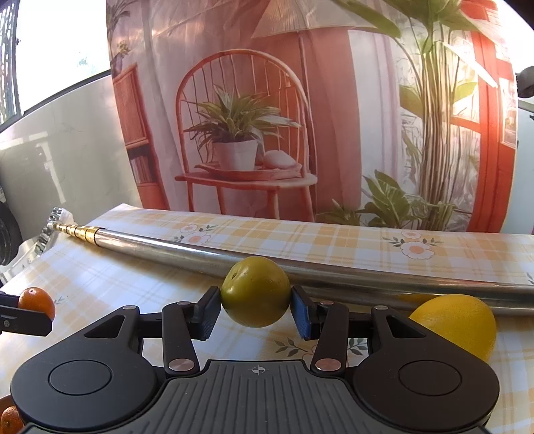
Quick one: is the green fruit at (255, 291) under 0.02m wide?
Options: No | Yes
=> No
Which is nearer to the camera, would you say: the metal pole at (334, 270) or the green fruit at (255, 291)?
Options: the metal pole | the green fruit
=> the green fruit
